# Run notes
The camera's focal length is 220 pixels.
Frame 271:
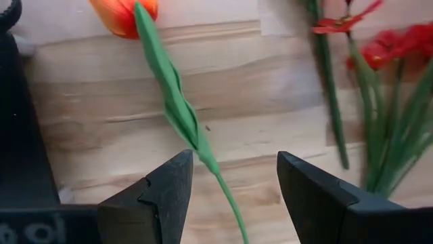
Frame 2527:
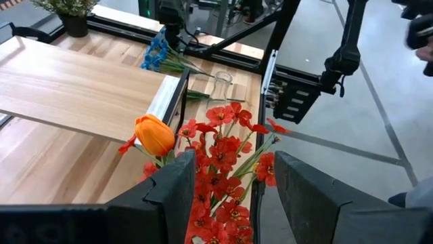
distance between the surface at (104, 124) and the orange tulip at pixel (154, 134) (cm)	22.6
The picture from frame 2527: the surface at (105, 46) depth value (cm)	76.6
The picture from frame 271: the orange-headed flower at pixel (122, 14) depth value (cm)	11.7
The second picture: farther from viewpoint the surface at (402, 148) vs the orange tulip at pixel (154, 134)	surface at (402, 148)
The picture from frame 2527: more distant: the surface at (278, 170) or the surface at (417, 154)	surface at (417, 154)
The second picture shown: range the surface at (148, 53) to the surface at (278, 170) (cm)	73.7
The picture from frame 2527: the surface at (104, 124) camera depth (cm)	38.5
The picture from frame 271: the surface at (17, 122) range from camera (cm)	12.6
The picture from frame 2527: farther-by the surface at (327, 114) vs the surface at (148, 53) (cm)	126.9
